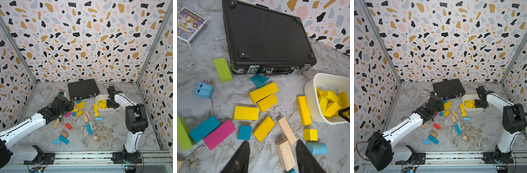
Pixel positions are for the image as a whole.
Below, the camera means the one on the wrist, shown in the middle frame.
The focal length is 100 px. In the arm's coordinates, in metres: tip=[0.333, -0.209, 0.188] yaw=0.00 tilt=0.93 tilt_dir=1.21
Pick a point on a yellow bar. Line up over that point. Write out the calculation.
Yellow bar: at (264, 128)
Going straight down, the gripper lands at: (244, 137)
Gap right in the picture ~ 0.049 m
Gap up in the picture ~ 0.018 m
Picture right, in the arm's axes = (cos(yaw), sin(yaw)) = (cos(0.00), sin(0.00)) = (1.000, 0.000)
Picture up, in the arm's axes = (-sin(yaw), cos(yaw)) = (0.000, 1.000)
Move = gap right * picture right + gap up * picture up = 0.049 * (1.000, 0.000) + 0.018 * (0.000, 1.000) = (0.049, 0.018) m
Target = tip + move = (0.333, -0.209) + (0.049, 0.018) = (0.382, -0.191) m
Length of the move = sqrt(0.049**2 + 0.018**2) = 0.052 m
Lined up already (within 0.02 m)? 0.052 >= 0.02, so no
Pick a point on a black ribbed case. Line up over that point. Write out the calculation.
Black ribbed case: at (268, 39)
Going straight down, the gripper lands at: (244, 137)
Gap right in the picture ~ 0.035 m
Gap up in the picture ~ 0.255 m
Picture right, in the arm's axes = (cos(yaw), sin(yaw)) = (cos(0.00), sin(0.00)) = (1.000, 0.000)
Picture up, in the arm's axes = (-sin(yaw), cos(yaw)) = (0.000, 1.000)
Move = gap right * picture right + gap up * picture up = 0.035 * (1.000, 0.000) + 0.255 * (0.000, 1.000) = (0.035, 0.255) m
Target = tip + move = (0.333, -0.209) + (0.035, 0.255) = (0.368, 0.046) m
Length of the move = sqrt(0.035**2 + 0.255**2) = 0.257 m
Lined up already (within 0.02 m)? 0.257 >= 0.02, so no
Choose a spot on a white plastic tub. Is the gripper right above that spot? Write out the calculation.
White plastic tub: at (310, 93)
Going straight down, the gripper lands at: (244, 137)
Gap right in the picture ~ 0.199 m
Gap up in the picture ~ 0.125 m
Picture right, in the arm's axes = (cos(yaw), sin(yaw)) = (cos(0.00), sin(0.00)) = (1.000, 0.000)
Picture up, in the arm's axes = (-sin(yaw), cos(yaw)) = (0.000, 1.000)
Move = gap right * picture right + gap up * picture up = 0.199 * (1.000, 0.000) + 0.125 * (0.000, 1.000) = (0.199, 0.125) m
Target = tip + move = (0.333, -0.209) + (0.199, 0.125) = (0.532, -0.084) m
Length of the move = sqrt(0.199**2 + 0.125**2) = 0.235 m
Lined up (within 0.02 m)? 0.235 >= 0.02, so no
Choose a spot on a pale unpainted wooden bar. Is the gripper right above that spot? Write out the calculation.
Pale unpainted wooden bar: at (284, 154)
Going straight down, the gripper lands at: (244, 137)
Gap right in the picture ~ 0.100 m
Gap up in the picture ~ -0.038 m
Picture right, in the arm's axes = (cos(yaw), sin(yaw)) = (cos(0.00), sin(0.00)) = (1.000, 0.000)
Picture up, in the arm's axes = (-sin(yaw), cos(yaw)) = (0.000, 1.000)
Move = gap right * picture right + gap up * picture up = 0.100 * (1.000, 0.000) + (-0.038) * (0.000, 1.000) = (0.100, -0.038) m
Target = tip + move = (0.333, -0.209) + (0.100, -0.038) = (0.433, -0.247) m
Length of the move = sqrt(0.100**2 + (-0.038)**2) = 0.107 m
Lined up (within 0.02 m)? 0.107 >= 0.02, so no
